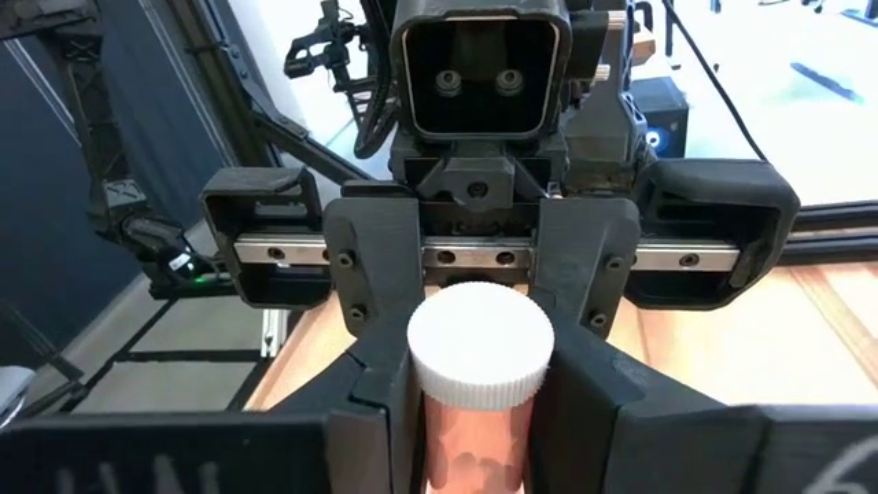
What's the distance to the cap from the camera position in cm? Roughly is fine.
8 cm
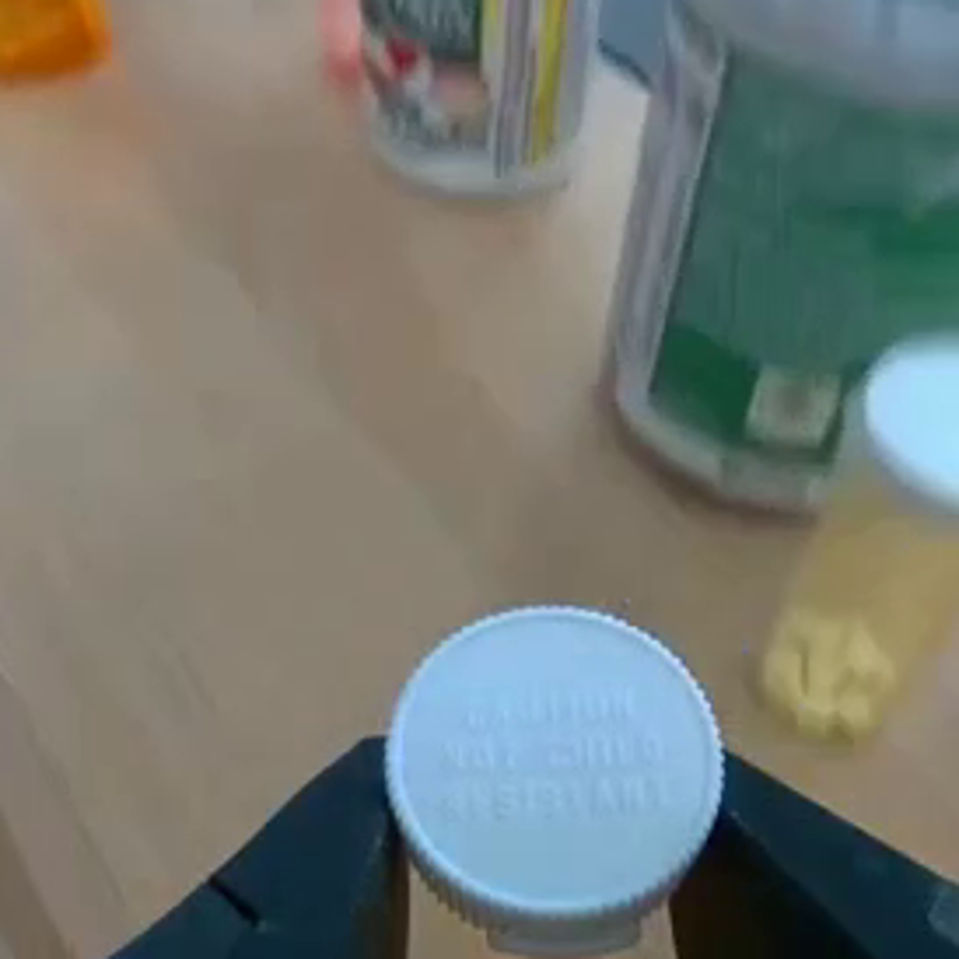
What's the distance to the white cap from the camera position in cm? Roughly is fine.
9 cm
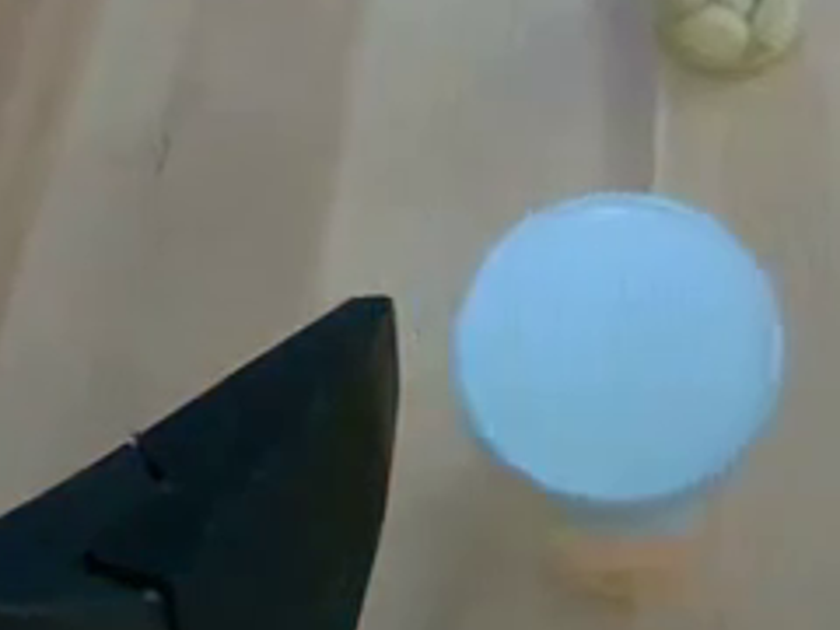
What's the distance to the white-capped bottle from the camera position in cm? Roughly is fine.
9 cm
